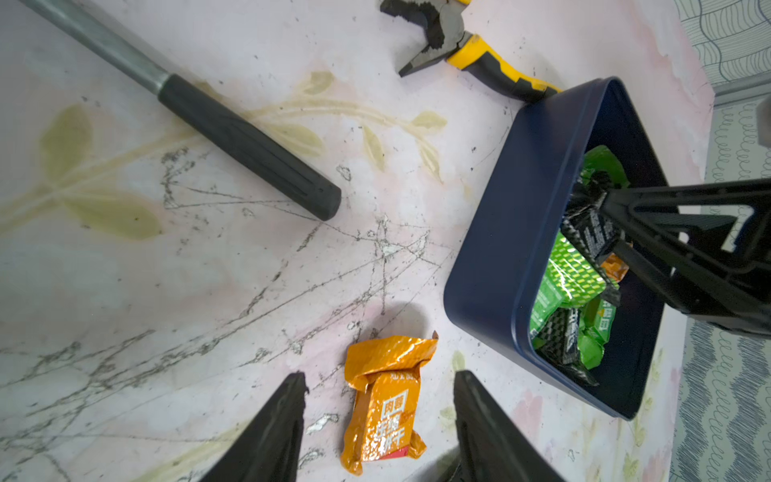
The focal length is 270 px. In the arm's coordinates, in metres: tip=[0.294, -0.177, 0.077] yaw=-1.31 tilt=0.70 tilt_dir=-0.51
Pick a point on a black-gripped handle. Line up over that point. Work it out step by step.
Black-gripped handle: pixel (215, 121)
Going straight down, the gripper lands at: (324, 335)
Error right in the image: about -0.051 m
Error up in the image: about 0.093 m
Image right, in the arm's axes = (cos(yaw), sin(yaw)) = (cos(-1.31), sin(-1.31)) = (0.258, -0.966)
Image up, in the arm's axes = (-sin(yaw), cos(yaw)) = (0.966, 0.258)
Move = error right * image right + error up * image up = -0.051 * (0.258, -0.966) + 0.093 * (0.966, 0.258) = (0.077, 0.073) m
Goal = tip + move = (0.294, -0.177) + (0.077, 0.073) = (0.371, -0.104) m
Length of the move = sqrt(0.077^2 + 0.073^2) = 0.106 m
Lined up before the move (within 0.02 m)? 0.106 >= 0.02, so no
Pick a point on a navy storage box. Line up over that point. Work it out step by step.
Navy storage box: pixel (587, 117)
Going straight down, the gripper lands at: (324, 335)
Error right in the image: about 0.147 m
Error up in the image: about 0.118 m
Image right, in the arm's axes = (cos(yaw), sin(yaw)) = (cos(-1.31), sin(-1.31)) = (0.258, -0.966)
Image up, in the arm's axes = (-sin(yaw), cos(yaw)) = (0.966, 0.258)
Move = error right * image right + error up * image up = 0.147 * (0.258, -0.966) + 0.118 * (0.966, 0.258) = (0.152, -0.112) m
Goal = tip + move = (0.294, -0.177) + (0.152, -0.112) = (0.446, -0.289) m
Length of the move = sqrt(0.152^2 + (-0.112)^2) = 0.189 m
Lined up before the move (within 0.02 m)? 0.189 >= 0.02, so no
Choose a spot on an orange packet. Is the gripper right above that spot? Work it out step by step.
Orange packet: pixel (384, 364)
Going straight down, the gripper lands at: (324, 335)
Error right in the image: about 0.027 m
Error up in the image: about -0.014 m
Image right, in the arm's axes = (cos(yaw), sin(yaw)) = (cos(-1.31), sin(-1.31)) = (0.258, -0.966)
Image up, in the arm's axes = (-sin(yaw), cos(yaw)) = (0.966, 0.258)
Move = error right * image right + error up * image up = 0.027 * (0.258, -0.966) + (-0.014) * (0.966, 0.258) = (-0.007, -0.030) m
Goal = tip + move = (0.294, -0.177) + (-0.007, -0.030) = (0.287, -0.207) m
Length of the move = sqrt((-0.007)^2 + (-0.030)^2) = 0.031 m
Lined up (within 0.02 m)? 0.031 >= 0.02, so no
